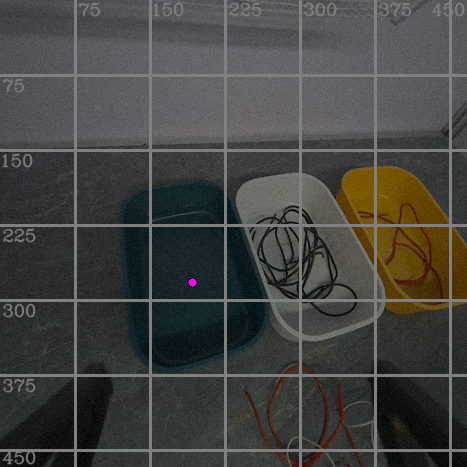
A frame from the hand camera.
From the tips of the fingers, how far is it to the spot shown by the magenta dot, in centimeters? Around 30.3 cm.
